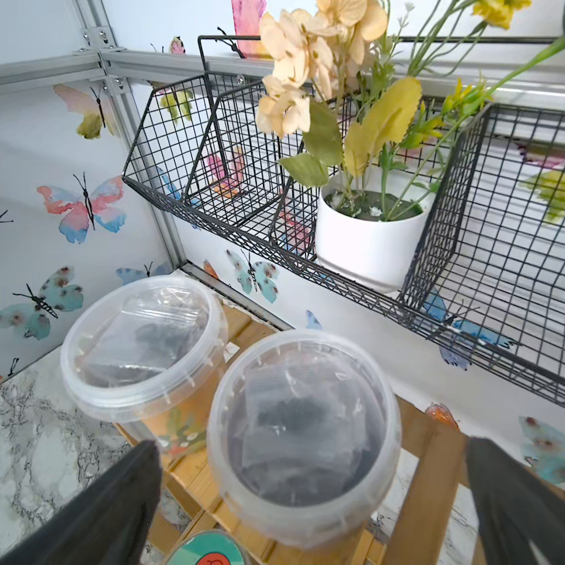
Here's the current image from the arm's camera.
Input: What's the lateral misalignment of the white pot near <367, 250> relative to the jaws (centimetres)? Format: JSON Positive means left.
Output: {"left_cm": -4.3}
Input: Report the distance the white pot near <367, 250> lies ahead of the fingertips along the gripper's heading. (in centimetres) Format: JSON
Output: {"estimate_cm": 14.9}
